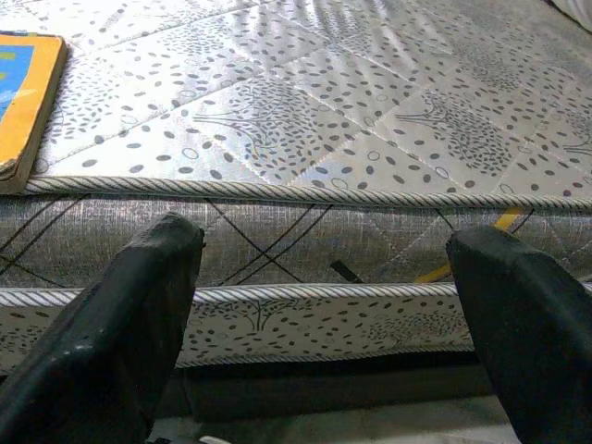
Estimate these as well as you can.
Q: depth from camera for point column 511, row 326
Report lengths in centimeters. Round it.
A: 7 centimeters
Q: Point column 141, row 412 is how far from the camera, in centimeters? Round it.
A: 7 centimeters
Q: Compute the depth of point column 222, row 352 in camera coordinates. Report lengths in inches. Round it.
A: 13 inches
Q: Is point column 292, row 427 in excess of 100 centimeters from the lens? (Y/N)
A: N
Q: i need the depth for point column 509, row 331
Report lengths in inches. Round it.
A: 3 inches
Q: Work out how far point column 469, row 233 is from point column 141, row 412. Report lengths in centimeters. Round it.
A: 8 centimeters
